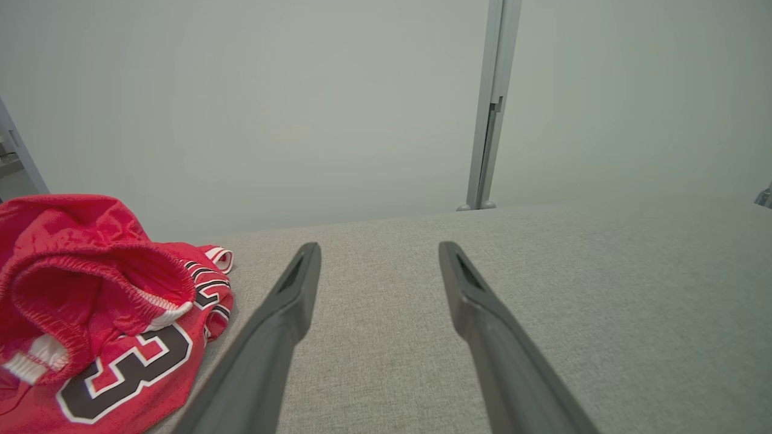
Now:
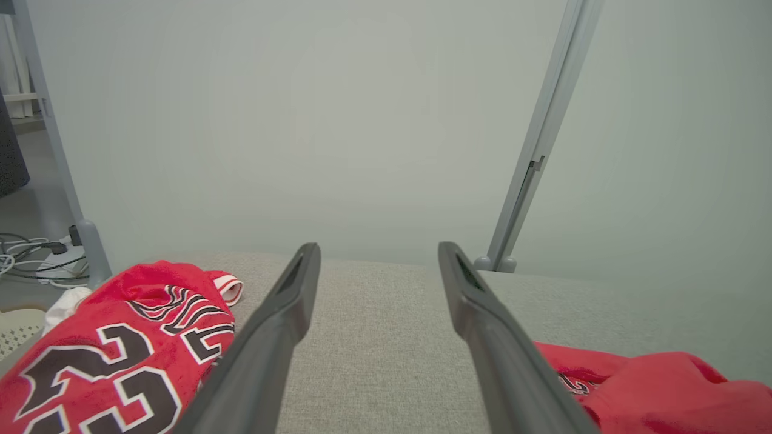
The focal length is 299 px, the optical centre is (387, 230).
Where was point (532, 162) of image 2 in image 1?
[492, 104]
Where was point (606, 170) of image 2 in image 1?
[564, 99]
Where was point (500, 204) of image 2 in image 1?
[469, 150]
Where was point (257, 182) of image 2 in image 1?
[233, 172]
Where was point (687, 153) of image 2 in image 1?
[639, 68]
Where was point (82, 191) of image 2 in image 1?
hidden
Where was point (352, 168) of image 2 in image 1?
[320, 141]
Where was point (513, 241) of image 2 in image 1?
[489, 184]
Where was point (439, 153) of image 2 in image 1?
[401, 111]
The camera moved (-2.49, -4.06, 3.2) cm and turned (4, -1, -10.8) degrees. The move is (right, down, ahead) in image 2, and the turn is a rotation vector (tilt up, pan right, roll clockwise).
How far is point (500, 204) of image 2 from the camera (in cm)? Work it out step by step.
Same point in image 1: (469, 150)
Lens distortion: small
Without the rotation = (469, 150) rotated by (-4, 1, 10.8) degrees = (485, 189)
Shift in x = 485 - 500 = -15 px
Pixels from centre = 485 - 387 = 98 px
Depth = (focal length * move right - pixels from centre * move ahead) / shift = (299 * (-2.49) - 98 * 3.2) / (-15) = (-744.51 - 313.6) / (-15) = -1058.11 / (-15) = 70.5 cm
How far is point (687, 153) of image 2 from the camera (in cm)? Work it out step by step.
Same point in image 1: (639, 68)
Lens distortion: too large to triangulate
Depth: about 65.3 cm
